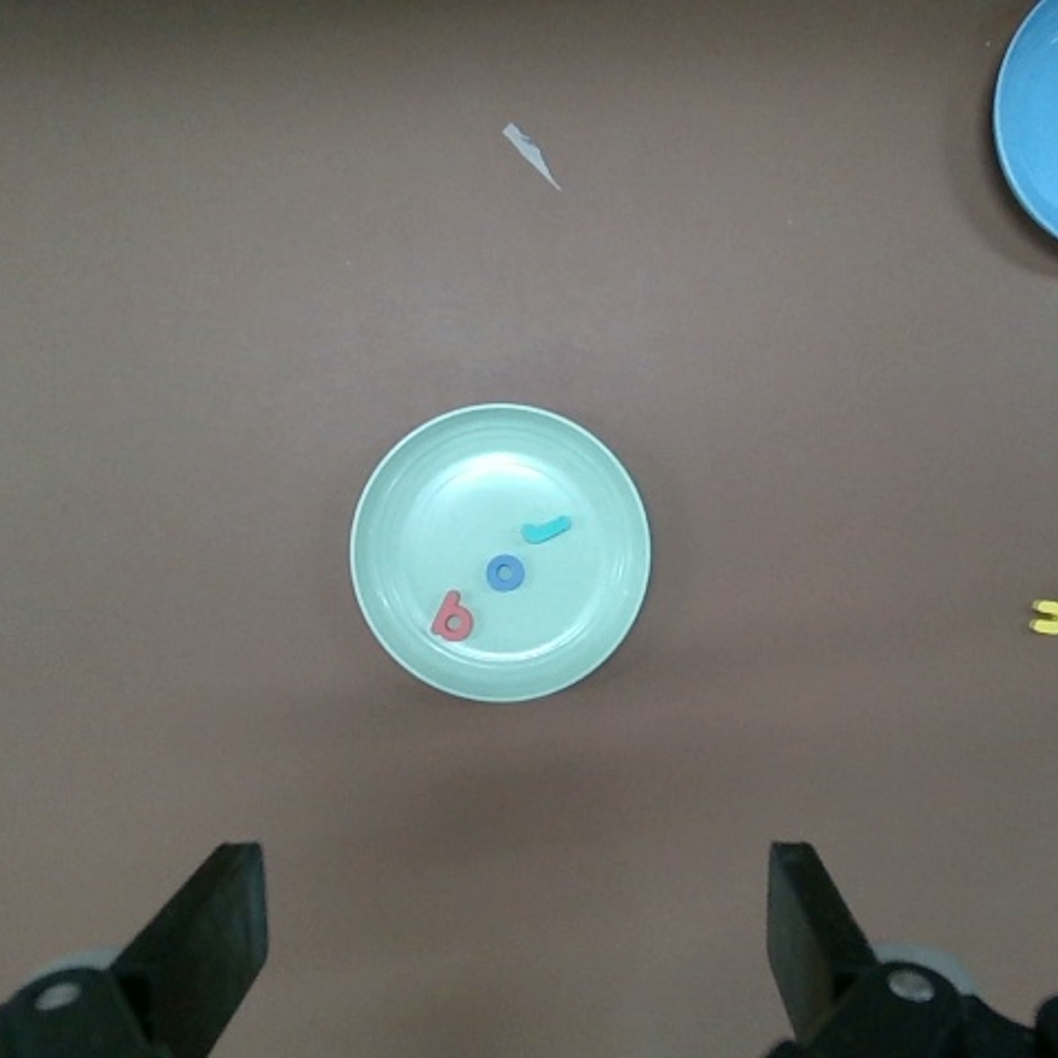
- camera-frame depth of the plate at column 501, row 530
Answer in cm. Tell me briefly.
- 58.3 centimeters or so.
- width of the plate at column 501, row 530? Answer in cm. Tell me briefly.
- About 19.6 centimeters across.
